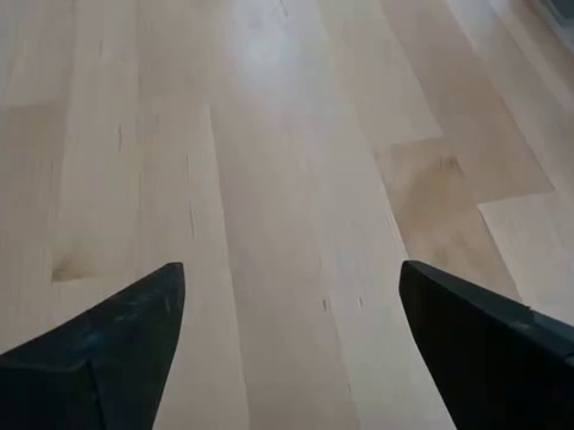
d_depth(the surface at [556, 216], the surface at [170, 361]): 13.5 cm
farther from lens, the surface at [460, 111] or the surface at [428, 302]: the surface at [460, 111]
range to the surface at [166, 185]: 22.5 cm
